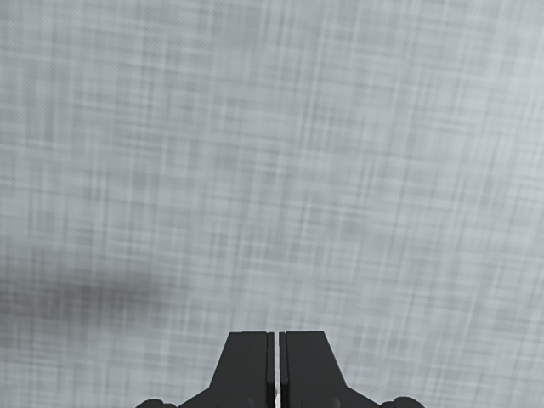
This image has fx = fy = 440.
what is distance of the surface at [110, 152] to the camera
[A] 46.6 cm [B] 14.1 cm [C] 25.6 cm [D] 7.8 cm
B

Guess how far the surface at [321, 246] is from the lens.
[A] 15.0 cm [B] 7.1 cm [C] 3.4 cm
A

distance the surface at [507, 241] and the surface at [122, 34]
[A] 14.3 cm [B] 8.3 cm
A

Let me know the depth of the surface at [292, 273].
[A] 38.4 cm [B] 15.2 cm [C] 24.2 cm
B

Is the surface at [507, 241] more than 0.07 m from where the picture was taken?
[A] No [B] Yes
B

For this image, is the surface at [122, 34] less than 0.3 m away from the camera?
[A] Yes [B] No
A

